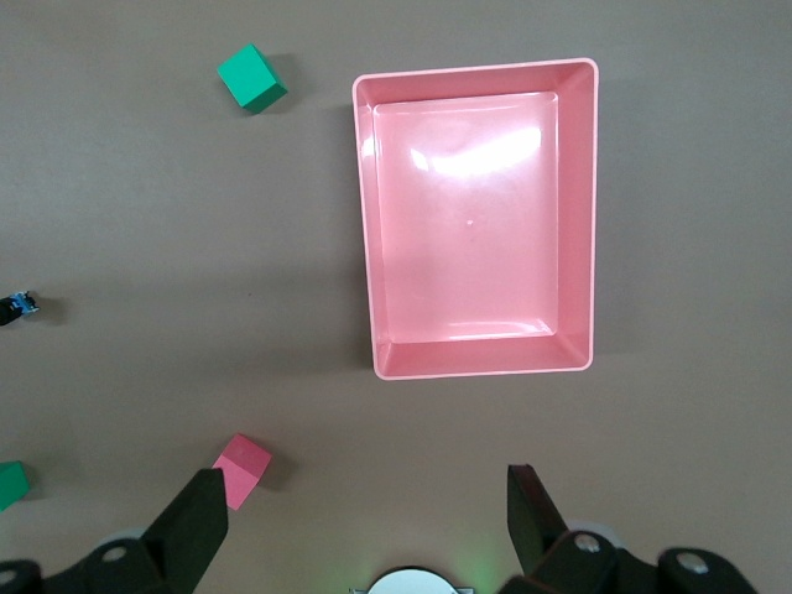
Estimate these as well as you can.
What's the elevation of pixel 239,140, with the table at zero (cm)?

About 0.0 centimeters

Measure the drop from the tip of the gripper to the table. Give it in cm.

About 45.8 centimeters

